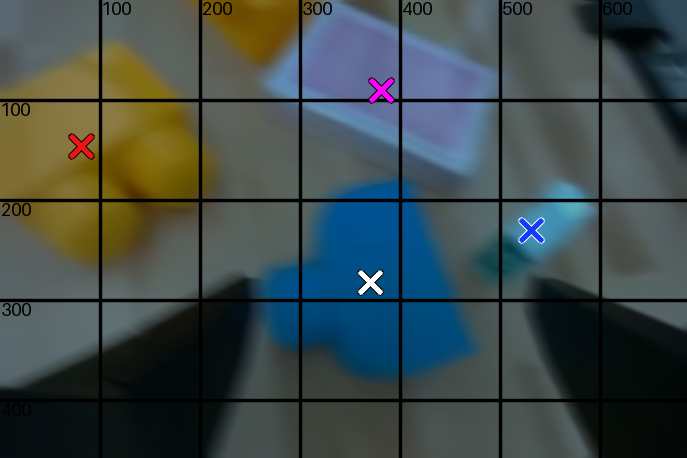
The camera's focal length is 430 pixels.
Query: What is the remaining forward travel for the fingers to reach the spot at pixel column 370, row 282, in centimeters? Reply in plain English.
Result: The spot at pixel column 370, row 282: 2.2 cm.
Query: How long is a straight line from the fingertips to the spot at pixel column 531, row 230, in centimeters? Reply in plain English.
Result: 7.0 cm in a straight line.
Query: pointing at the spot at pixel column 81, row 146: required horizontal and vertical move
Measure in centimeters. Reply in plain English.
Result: Needs 9.9 cm left and 3.2 cm up to point at the spot at pixel column 81, row 146.
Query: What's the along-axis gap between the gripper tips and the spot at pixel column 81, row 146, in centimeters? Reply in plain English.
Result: Estimated 3.8 cm.
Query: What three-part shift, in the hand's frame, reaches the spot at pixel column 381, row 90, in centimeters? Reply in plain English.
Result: Shift 0.1 cm left, 4.7 cm up and 9.8 cm forward.
